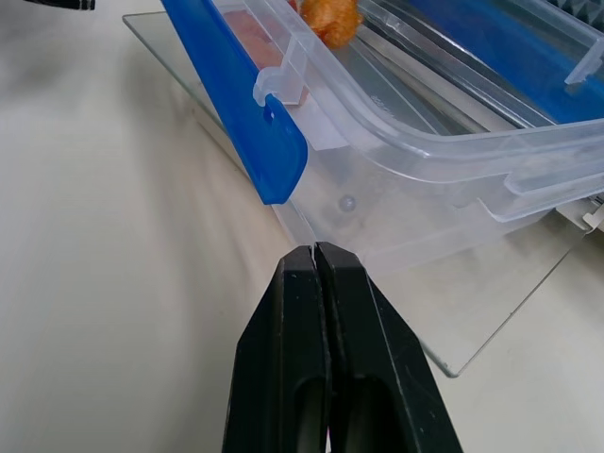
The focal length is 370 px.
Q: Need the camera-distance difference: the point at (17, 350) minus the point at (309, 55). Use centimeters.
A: 2.4
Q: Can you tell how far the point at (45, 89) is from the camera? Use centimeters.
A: 21.6
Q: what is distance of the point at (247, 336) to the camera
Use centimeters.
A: 6.3
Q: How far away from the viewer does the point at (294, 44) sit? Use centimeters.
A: 10.7
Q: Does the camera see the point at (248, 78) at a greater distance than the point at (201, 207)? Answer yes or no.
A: no
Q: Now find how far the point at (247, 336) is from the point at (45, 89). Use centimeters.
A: 22.8
